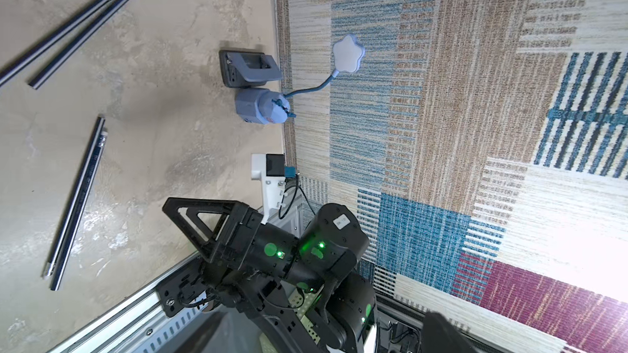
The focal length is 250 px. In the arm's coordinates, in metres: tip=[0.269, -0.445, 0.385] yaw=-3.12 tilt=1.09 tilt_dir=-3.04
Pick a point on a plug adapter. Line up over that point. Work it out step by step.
Plug adapter: pixel (260, 105)
Going straight down, the gripper lands at: (16, 170)
Offset right in the image ≈ 0.284 m
Offset up in the image ≈ 0.034 m
Image right, in the arm's axes = (cos(yaw), sin(yaw)) = (cos(-3.12), sin(-3.12)) = (-1.000, -0.022)
Image up, in the arm's axes = (-sin(yaw), cos(yaw)) = (0.022, -1.000)
Move = offset right × image right + offset up × image up = 0.284 × (-1.000, -0.022) + 0.034 × (0.022, -1.000) = (-0.283, -0.040) m
New position = tip + move = (0.269, -0.445) + (-0.283, -0.040) = (-0.014, -0.485) m
Length of the move = √((-0.283)² + (-0.040)²) = 0.286 m
Lined up before moving (within 0.02 m)? 0.286 ≥ 0.02, so no
